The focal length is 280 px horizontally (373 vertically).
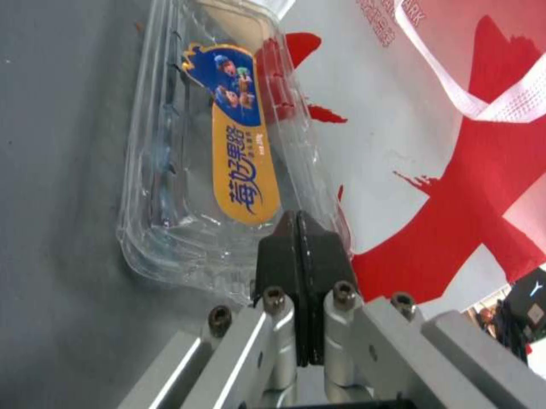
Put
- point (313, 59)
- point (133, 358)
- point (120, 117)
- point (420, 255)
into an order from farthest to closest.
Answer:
point (313, 59) > point (420, 255) > point (120, 117) > point (133, 358)

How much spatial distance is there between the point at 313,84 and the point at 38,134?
0.23 m

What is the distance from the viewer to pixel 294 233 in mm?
125

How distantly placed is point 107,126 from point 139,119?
0.088 feet

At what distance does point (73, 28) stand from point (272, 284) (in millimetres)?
172

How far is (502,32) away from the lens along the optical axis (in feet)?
0.64

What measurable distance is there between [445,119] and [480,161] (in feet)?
0.12

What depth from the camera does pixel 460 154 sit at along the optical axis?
21.8 cm

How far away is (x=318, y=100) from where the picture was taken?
28.4 cm

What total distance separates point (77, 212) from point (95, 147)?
0.109 ft

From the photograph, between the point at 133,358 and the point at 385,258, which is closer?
the point at 133,358

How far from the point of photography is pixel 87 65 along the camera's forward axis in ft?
0.53

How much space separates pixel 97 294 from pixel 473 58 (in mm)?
265

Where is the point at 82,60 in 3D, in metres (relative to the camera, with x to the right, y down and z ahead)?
(-0.112, -0.065, 0.160)

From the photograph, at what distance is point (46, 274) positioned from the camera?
10.3cm

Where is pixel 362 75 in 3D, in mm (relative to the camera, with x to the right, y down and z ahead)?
(84, -92, 257)

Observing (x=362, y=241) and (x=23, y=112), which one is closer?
(x=23, y=112)

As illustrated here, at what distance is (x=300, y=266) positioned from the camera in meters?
0.11

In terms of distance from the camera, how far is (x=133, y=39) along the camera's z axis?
20.8cm

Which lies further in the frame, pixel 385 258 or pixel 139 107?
pixel 385 258

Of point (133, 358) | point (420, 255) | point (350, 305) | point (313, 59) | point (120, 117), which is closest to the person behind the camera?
point (350, 305)

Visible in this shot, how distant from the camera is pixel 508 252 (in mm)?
212

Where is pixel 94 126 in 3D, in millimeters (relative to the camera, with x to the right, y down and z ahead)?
(-96, -32, 148)
